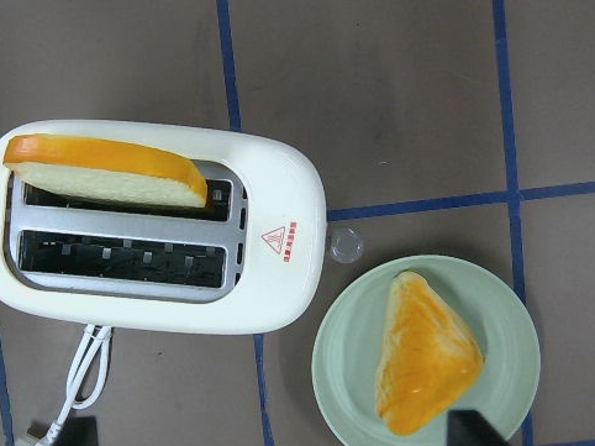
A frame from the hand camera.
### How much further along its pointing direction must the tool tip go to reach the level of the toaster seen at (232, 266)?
20.2 centimeters

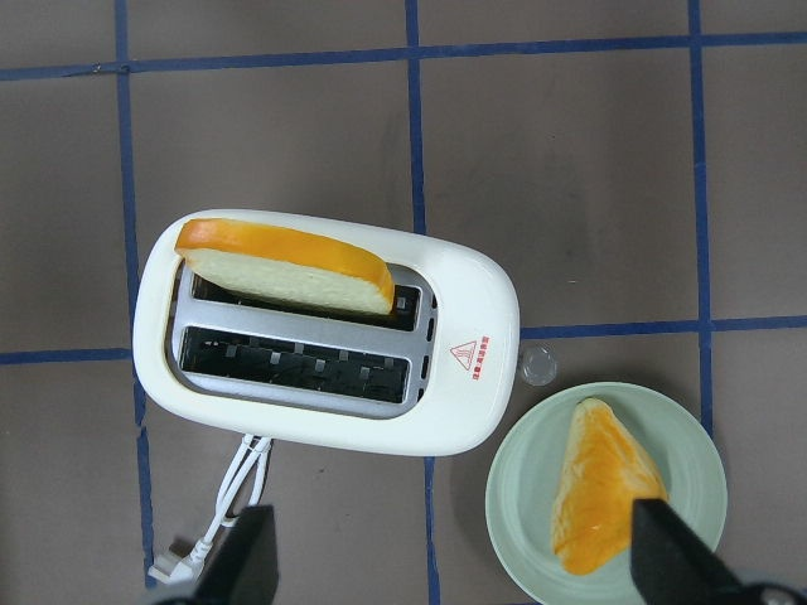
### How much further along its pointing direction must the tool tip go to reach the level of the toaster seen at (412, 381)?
17.8 centimeters

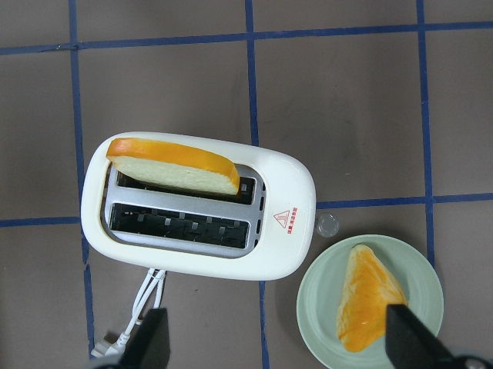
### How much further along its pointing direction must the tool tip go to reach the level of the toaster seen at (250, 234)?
18.0 centimeters

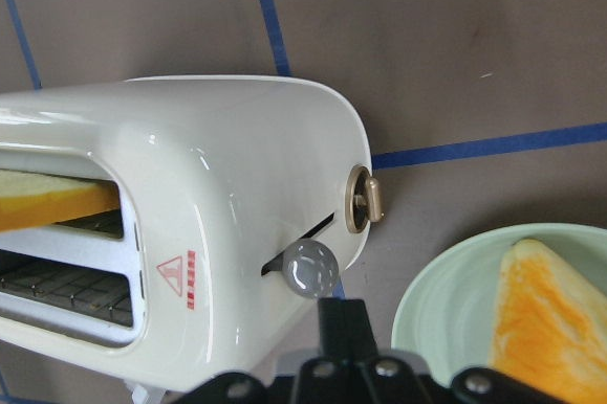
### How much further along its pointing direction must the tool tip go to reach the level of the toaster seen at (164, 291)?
3.6 centimeters

